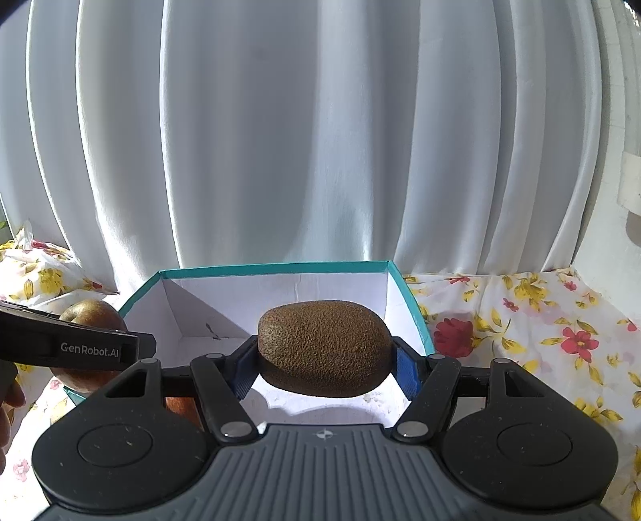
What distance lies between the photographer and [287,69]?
318 mm

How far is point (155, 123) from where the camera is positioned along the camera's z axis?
0.336m

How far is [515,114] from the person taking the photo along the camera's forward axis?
318 millimetres

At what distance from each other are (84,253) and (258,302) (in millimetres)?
417

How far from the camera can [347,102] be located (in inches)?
13.15

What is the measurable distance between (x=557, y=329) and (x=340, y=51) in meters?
0.478

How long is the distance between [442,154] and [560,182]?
240 millimetres

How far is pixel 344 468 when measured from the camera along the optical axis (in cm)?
4.6

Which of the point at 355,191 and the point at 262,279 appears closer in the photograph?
the point at 262,279

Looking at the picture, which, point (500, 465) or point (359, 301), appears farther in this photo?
point (359, 301)

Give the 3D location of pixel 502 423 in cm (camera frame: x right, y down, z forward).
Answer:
(4.0, 3.4, 5.2)

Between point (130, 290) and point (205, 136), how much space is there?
330 millimetres

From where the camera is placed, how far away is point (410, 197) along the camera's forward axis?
0.403m

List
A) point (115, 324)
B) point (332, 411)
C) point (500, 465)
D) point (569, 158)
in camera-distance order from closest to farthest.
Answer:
point (500, 465) → point (115, 324) → point (332, 411) → point (569, 158)

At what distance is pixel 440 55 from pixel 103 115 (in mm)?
476

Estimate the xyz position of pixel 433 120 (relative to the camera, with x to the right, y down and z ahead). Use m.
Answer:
(0.143, -0.197, 0.341)

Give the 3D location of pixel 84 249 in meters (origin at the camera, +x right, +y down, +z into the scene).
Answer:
(-0.471, -0.041, 0.446)

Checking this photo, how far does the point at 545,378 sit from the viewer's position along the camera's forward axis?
264 millimetres

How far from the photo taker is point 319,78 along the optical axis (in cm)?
32.6

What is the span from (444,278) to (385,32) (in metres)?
0.381

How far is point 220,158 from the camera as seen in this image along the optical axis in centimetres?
36.4

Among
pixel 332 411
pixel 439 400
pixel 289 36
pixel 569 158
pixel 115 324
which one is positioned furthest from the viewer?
pixel 569 158
